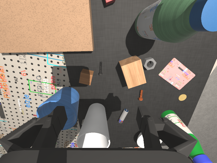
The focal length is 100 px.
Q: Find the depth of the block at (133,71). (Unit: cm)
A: 21.7
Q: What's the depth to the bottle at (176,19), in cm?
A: 10.4
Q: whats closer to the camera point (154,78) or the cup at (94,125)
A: cup at (94,125)
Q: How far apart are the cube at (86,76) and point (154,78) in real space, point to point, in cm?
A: 17.6
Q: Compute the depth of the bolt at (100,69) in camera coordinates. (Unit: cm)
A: 24.8
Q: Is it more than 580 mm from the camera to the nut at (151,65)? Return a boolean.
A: False
